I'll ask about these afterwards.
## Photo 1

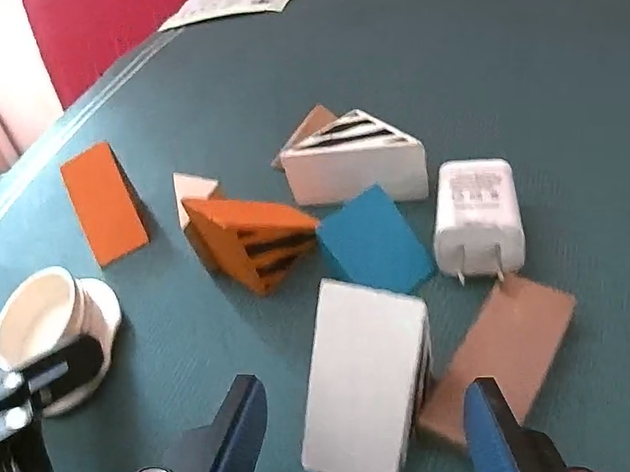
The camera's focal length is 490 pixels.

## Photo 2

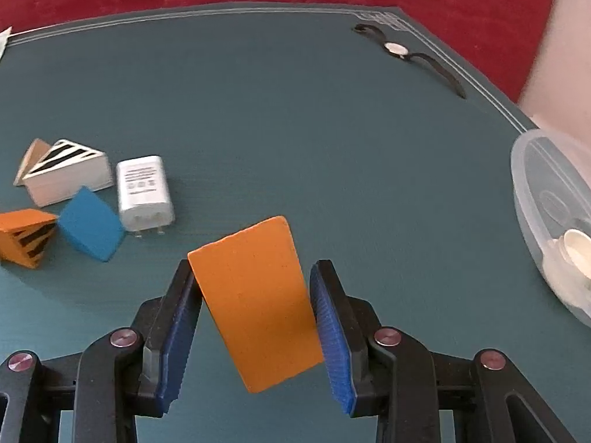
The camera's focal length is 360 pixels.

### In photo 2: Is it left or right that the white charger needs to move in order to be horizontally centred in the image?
right

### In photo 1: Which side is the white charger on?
right

